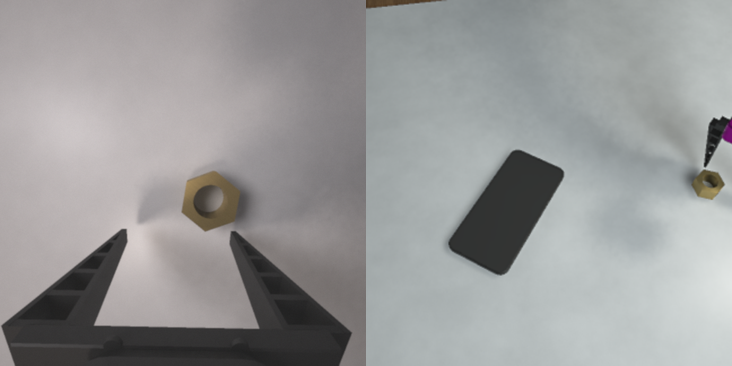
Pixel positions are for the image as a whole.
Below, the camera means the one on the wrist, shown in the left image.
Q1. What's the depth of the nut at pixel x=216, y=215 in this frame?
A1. 119 millimeters.

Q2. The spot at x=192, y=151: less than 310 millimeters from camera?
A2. Yes.

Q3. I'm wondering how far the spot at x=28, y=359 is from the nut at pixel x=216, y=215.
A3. 97 millimeters.

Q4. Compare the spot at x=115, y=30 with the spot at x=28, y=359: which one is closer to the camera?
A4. The spot at x=28, y=359.

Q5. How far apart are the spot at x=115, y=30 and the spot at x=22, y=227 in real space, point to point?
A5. 153 millimeters.

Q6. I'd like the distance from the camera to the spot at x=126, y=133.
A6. 131 millimeters.

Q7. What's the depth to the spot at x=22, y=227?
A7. 140 millimeters.

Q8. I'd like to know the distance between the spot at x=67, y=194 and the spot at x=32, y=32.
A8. 111 millimeters.

